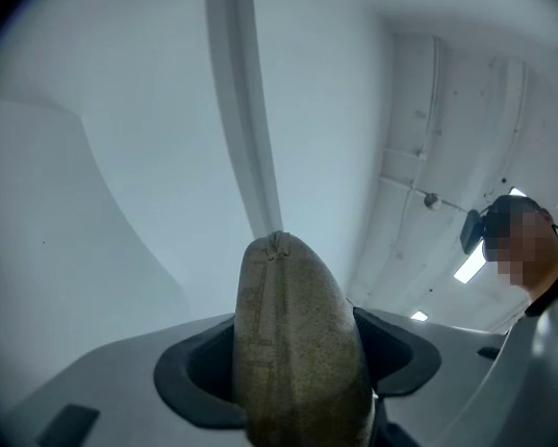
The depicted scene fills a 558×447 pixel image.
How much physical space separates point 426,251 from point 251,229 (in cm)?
254.0

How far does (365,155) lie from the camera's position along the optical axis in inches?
55.60

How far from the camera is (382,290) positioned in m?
2.73

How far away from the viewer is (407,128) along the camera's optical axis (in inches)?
53.25

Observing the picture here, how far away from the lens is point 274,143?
782 mm

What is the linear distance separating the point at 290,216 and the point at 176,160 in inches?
29.65

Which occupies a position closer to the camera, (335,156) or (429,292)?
(335,156)

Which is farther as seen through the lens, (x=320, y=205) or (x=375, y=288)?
(x=375, y=288)

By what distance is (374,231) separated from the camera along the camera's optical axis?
7.725 ft

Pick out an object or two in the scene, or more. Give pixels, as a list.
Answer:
- case (297, 374)

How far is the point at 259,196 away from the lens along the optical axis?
1051 mm

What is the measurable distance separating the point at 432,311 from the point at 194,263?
380.4cm

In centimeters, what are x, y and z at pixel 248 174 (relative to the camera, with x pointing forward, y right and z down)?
(93.7, -18.7, -29.5)

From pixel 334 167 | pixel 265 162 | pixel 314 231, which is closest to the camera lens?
pixel 265 162

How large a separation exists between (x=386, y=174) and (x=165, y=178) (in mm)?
2340

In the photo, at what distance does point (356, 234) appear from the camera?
2.15m

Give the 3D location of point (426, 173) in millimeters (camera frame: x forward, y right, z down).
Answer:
(1416, 1771, -649)

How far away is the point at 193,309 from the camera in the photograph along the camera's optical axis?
3.457ft
